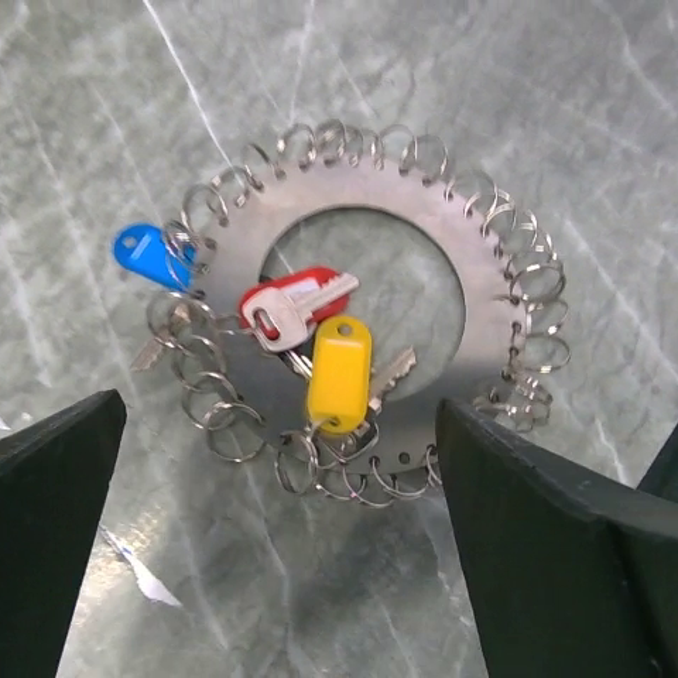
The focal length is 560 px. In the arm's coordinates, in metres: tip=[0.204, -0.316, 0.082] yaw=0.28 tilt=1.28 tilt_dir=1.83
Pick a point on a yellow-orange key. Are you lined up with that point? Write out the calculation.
Yellow-orange key: at (339, 382)
Going straight down, the gripper lands at: (271, 456)
Error right in the picture ≈ 0.024 m
Error up in the picture ≈ 0.025 m
Picture right, in the arm's axes = (cos(yaw), sin(yaw)) = (cos(0.28), sin(0.28)) = (0.961, 0.276)
Picture up, in the arm's axes = (-sin(yaw), cos(yaw)) = (-0.276, 0.961)
Move = error right × picture right + error up × picture up = 0.024 × (0.961, 0.276) + 0.025 × (-0.276, 0.961) = (0.016, 0.031) m
Target = tip + move = (0.204, -0.316) + (0.016, 0.031) = (0.220, -0.285) m
Length of the move = √(0.016² + 0.031²) = 0.035 m
Lined up (within 0.02 m)? 0.035 ≥ 0.02, so no
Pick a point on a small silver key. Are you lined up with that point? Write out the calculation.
Small silver key: at (151, 352)
Going straight down, the gripper lands at: (271, 456)
Error right in the picture ≈ -0.049 m
Error up in the picture ≈ 0.039 m
Picture right, in the arm's axes = (cos(yaw), sin(yaw)) = (cos(0.28), sin(0.28)) = (0.961, 0.276)
Picture up, in the arm's axes = (-sin(yaw), cos(yaw)) = (-0.276, 0.961)
Move = error right × picture right + error up × picture up = -0.049 × (0.961, 0.276) + 0.039 × (-0.276, 0.961) = (-0.058, 0.024) m
Target = tip + move = (0.204, -0.316) + (-0.058, 0.024) = (0.146, -0.292) m
Length of the move = √((-0.058)² + 0.024²) = 0.063 m
Lined up (within 0.02 m)? 0.063 ≥ 0.02, so no
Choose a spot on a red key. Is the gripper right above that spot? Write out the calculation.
Red key: at (305, 281)
Going straight down, the gripper lands at: (271, 456)
Error right in the picture ≈ 0.012 m
Error up in the picture ≈ 0.069 m
Picture right, in the arm's axes = (cos(yaw), sin(yaw)) = (cos(0.28), sin(0.28)) = (0.961, 0.276)
Picture up, in the arm's axes = (-sin(yaw), cos(yaw)) = (-0.276, 0.961)
Move = error right × picture right + error up × picture up = 0.012 × (0.961, 0.276) + 0.069 × (-0.276, 0.961) = (-0.008, 0.070) m
Target = tip + move = (0.204, -0.316) + (-0.008, 0.070) = (0.196, -0.246) m
Length of the move = √((-0.008)² + 0.070²) = 0.070 m
Lined up (within 0.02 m)? 0.070 ≥ 0.02, so no
